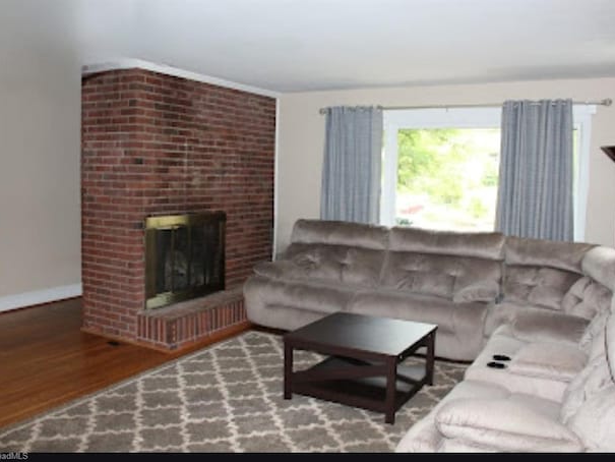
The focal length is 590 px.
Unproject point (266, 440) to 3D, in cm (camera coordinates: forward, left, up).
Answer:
(295, 20, -105)

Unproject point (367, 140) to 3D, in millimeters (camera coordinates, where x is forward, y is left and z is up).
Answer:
(5632, -574, 861)

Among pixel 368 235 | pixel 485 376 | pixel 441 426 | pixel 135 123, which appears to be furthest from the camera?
pixel 368 235

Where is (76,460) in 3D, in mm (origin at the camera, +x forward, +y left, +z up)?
(2665, 1045, -1038)

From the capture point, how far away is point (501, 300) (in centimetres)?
448

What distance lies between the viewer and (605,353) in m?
2.25

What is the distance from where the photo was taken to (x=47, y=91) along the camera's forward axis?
553 centimetres

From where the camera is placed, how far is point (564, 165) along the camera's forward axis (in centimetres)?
480

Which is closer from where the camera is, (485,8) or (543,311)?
(485,8)

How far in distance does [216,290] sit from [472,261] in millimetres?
2260

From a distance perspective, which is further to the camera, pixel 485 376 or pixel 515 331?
pixel 515 331

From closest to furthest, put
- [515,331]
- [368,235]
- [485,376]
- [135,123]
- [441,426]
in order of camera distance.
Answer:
[441,426] → [485,376] → [515,331] → [135,123] → [368,235]

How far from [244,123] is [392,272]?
2026mm

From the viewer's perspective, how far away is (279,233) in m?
6.28

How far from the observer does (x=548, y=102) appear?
483cm

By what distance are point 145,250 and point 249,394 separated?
5.17 feet

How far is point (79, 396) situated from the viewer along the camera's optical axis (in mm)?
3437

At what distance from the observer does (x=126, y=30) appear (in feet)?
11.6

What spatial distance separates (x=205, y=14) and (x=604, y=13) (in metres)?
2.06

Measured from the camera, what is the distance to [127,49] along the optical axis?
4.05 m

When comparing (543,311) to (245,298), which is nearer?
(543,311)

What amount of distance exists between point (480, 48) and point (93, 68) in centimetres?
285

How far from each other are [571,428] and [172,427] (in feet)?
6.34
